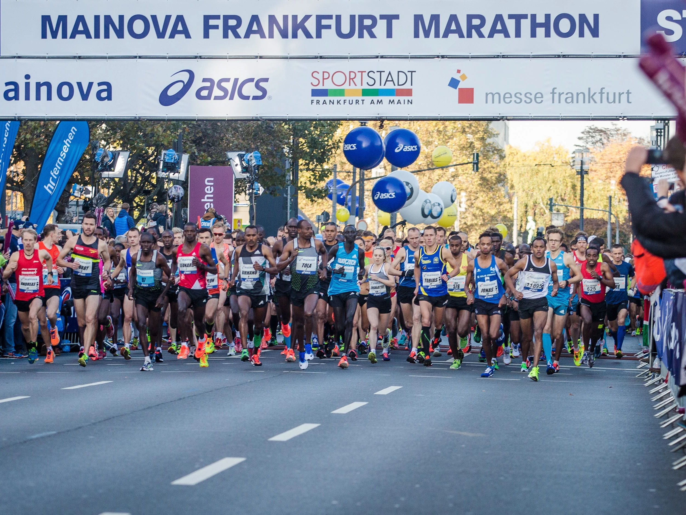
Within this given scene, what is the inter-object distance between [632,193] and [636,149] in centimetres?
38

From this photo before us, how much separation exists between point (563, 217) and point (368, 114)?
197 ft

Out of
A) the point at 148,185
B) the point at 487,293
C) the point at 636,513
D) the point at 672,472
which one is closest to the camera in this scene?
the point at 636,513

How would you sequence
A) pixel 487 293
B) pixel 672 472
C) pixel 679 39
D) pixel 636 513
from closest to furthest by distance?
1. pixel 636 513
2. pixel 672 472
3. pixel 487 293
4. pixel 679 39

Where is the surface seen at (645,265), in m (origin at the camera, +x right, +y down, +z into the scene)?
(2.39, 0.06, 9.26)

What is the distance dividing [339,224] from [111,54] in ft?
146

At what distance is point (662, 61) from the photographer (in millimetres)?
4107

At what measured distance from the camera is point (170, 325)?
19.9 metres

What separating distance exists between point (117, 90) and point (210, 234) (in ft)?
14.8

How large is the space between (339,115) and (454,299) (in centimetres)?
485

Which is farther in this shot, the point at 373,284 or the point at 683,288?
the point at 373,284

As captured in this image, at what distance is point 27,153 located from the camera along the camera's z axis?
36262mm

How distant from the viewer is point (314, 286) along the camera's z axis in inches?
676

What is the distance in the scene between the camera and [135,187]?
134 feet

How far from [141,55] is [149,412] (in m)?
11.6

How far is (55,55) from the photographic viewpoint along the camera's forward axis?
20769mm

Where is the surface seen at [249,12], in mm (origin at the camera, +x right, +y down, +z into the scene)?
(-1654, -4328, 20614)

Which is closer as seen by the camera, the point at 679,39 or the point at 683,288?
the point at 683,288

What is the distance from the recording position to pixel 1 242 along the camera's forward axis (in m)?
18.9

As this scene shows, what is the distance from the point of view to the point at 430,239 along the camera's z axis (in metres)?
17.6

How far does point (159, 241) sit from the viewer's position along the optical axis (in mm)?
18808

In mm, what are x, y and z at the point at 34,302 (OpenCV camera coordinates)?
(-4528, 653, 16998)

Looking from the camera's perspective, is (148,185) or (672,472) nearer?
(672,472)
